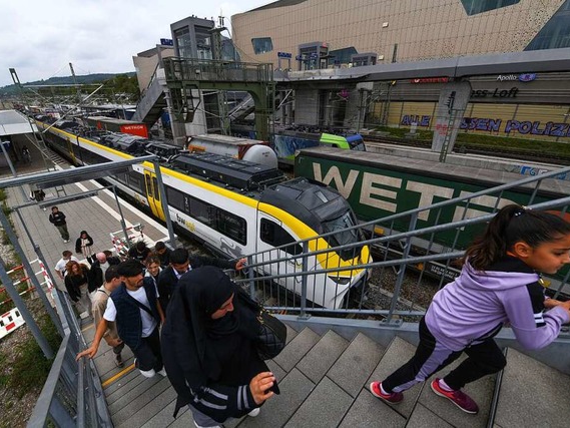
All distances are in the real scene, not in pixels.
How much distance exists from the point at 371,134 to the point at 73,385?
88.6ft

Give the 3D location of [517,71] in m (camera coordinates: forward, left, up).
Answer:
(12.58, -10.68, 6.55)

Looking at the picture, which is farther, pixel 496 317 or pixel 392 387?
pixel 392 387

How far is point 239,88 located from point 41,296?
15479 millimetres

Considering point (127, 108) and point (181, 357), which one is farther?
point (127, 108)

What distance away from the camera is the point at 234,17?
45605 mm

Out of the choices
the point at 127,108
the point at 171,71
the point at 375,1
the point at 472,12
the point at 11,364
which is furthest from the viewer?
the point at 127,108

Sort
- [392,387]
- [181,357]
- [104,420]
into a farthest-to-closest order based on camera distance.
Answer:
[104,420] > [392,387] > [181,357]

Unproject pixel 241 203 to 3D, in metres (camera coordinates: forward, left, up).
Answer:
(6.82, 1.11, 0.26)

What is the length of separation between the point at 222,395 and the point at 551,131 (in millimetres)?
32446

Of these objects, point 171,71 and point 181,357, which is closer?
point 181,357

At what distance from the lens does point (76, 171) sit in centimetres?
385

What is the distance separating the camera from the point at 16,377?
4973 mm

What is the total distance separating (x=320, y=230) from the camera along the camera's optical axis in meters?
5.68

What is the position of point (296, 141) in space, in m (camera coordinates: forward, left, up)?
(17.18, -0.69, 4.63)

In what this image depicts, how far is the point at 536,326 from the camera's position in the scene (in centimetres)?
162

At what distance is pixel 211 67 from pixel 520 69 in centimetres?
1539

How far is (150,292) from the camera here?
3.05 m

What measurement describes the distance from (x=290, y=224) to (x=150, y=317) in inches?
133

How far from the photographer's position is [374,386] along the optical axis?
2479 mm

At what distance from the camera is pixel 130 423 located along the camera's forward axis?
9.70 feet

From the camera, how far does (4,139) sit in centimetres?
2087

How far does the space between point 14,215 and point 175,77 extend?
1004 centimetres
